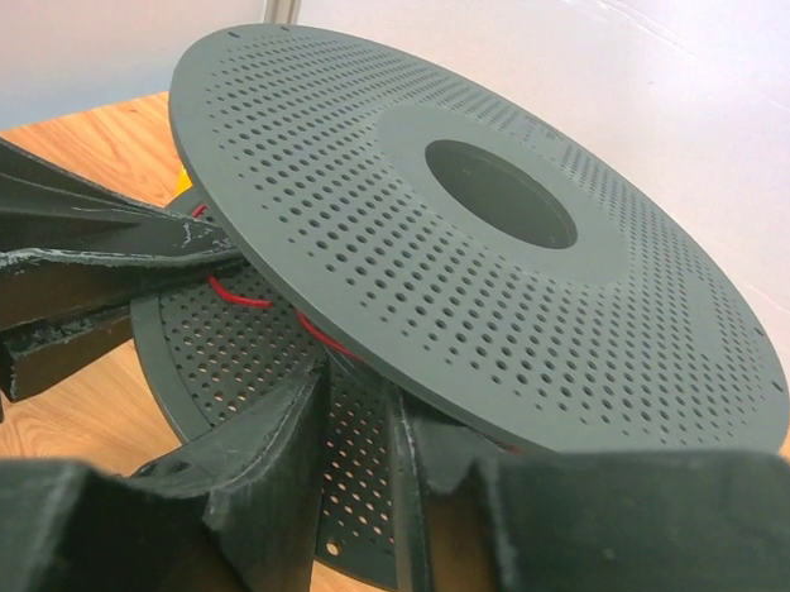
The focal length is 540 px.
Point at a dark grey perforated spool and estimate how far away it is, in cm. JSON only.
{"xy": [453, 237], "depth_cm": 12.7}
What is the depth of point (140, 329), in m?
0.149
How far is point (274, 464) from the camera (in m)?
0.087
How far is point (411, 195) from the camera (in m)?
0.132
